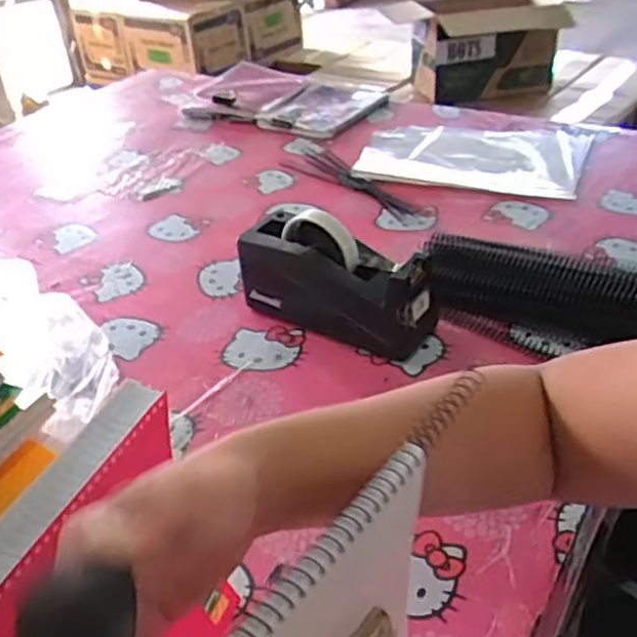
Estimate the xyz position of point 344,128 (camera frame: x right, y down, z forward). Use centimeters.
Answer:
(4.5, -33.7, 126.9)

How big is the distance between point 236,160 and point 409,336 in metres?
0.578

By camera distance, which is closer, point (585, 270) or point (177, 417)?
point (177, 417)

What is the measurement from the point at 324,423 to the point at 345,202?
0.656 m

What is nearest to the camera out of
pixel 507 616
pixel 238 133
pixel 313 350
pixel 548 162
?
pixel 507 616

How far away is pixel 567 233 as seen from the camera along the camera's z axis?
87.2cm

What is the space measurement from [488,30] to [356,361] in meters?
1.981

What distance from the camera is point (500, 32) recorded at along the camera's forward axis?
2.349 metres

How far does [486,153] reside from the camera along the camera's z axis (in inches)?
43.20

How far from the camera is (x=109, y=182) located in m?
1.133

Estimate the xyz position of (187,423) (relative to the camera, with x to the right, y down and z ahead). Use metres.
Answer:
(-0.121, 0.096, 0.654)

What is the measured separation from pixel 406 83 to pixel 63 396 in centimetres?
247.4

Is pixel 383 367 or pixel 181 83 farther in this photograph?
pixel 181 83

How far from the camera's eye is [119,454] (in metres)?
0.368

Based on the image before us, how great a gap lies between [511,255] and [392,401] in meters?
0.463

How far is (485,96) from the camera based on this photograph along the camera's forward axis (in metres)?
2.606

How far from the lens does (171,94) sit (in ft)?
4.844

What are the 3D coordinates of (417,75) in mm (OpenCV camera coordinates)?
(365, -893, 2627)

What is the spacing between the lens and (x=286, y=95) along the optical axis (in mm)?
1329

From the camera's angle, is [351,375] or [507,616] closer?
[507,616]

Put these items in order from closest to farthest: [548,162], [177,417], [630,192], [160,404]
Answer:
[160,404] < [177,417] < [630,192] < [548,162]

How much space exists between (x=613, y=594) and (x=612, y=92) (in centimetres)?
191.1

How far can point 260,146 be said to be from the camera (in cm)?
119.1
